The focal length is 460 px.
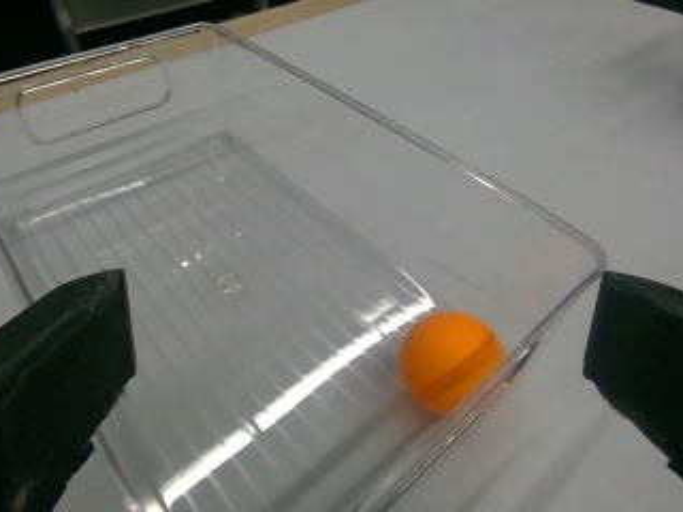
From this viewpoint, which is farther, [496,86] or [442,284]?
[496,86]

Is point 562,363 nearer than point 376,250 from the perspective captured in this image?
Yes

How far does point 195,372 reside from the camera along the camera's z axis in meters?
0.208

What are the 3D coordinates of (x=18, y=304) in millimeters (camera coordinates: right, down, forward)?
(-164, 24, 225)

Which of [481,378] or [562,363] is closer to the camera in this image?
[481,378]

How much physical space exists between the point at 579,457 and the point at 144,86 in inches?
15.55

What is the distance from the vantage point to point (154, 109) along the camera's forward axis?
0.356m

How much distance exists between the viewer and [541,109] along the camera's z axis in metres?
0.388

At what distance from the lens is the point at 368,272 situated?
25.6 centimetres

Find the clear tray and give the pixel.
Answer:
[233,284]

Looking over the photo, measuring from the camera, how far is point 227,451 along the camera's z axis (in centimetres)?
18.5

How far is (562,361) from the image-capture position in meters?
0.227

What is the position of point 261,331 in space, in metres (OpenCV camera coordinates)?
(-0.039, 0.037, 0.225)

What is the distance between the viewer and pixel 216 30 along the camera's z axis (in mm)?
273

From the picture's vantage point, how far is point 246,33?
0.474 metres

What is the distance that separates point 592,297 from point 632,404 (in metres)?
0.195

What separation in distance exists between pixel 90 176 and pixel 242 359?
0.580ft

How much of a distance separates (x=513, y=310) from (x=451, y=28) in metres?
0.365
